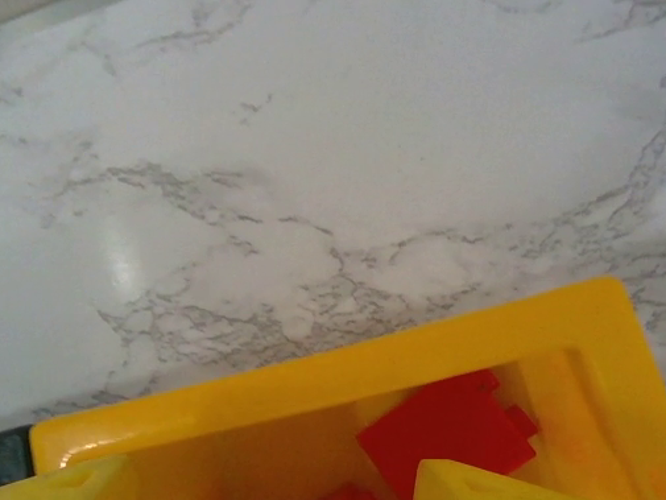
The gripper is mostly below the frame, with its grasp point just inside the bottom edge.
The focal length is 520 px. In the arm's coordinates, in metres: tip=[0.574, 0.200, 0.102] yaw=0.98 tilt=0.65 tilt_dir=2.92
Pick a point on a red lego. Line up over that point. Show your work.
Red lego: at (451, 418)
Spot straight below the gripper: (343, 436)
Error right in the picture ≈ 0.032 m
Error up in the picture ≈ 0.007 m
Picture right, in the arm's axes = (cos(yaw), sin(yaw)) = (cos(0.98), sin(0.98)) = (0.557, 0.830)
Picture up, in the arm's axes = (-sin(yaw), cos(yaw)) = (-0.830, 0.557)
Move = error right * picture right + error up * picture up = 0.032 * (0.557, 0.830) + 0.007 * (-0.830, 0.557) = (0.012, 0.030) m
Target = tip + move = (0.574, 0.200) + (0.012, 0.030) = (0.586, 0.230) m
Distance to move = sqrt(0.012^2 + 0.030^2) = 0.032 m
Lined up already (within 0.02 m)? 0.032 >= 0.02, so no
